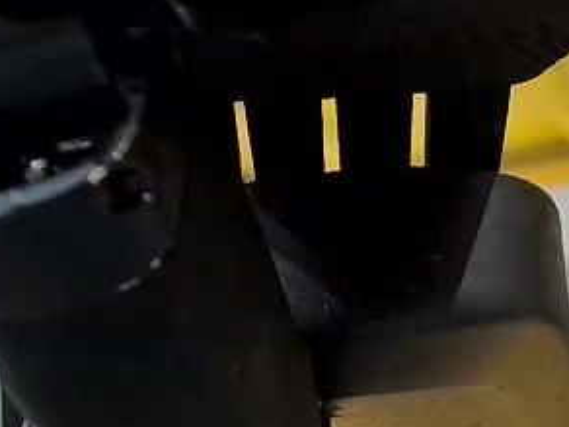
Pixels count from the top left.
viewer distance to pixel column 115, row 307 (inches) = 2.1
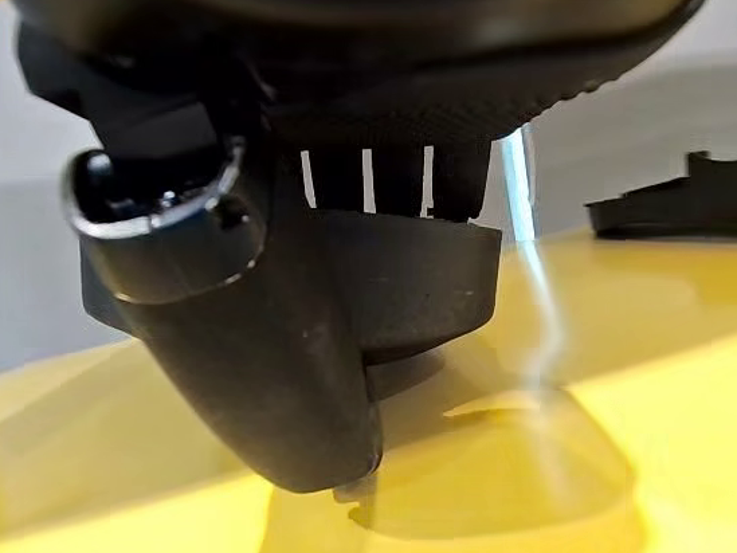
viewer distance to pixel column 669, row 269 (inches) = 7.6
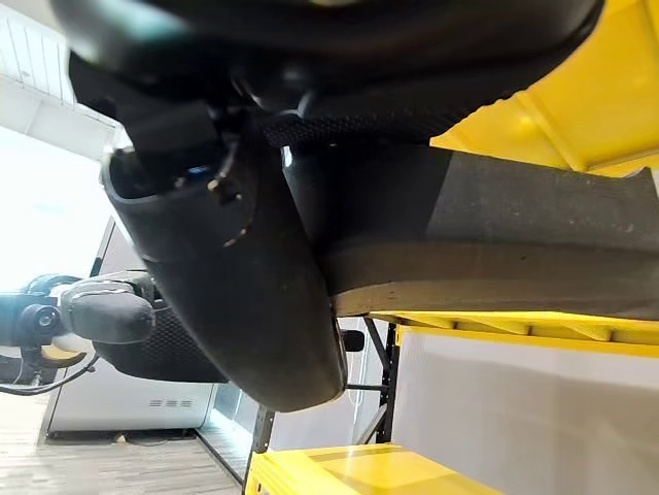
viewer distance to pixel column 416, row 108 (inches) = 2.0
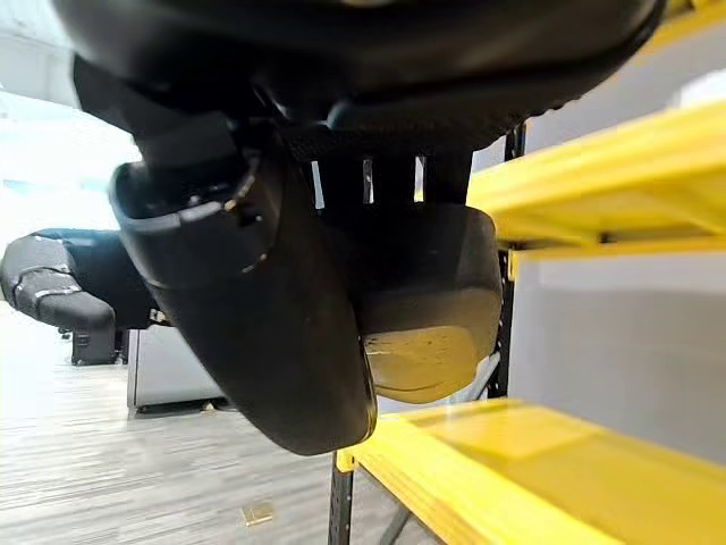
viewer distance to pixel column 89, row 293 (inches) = 10.0
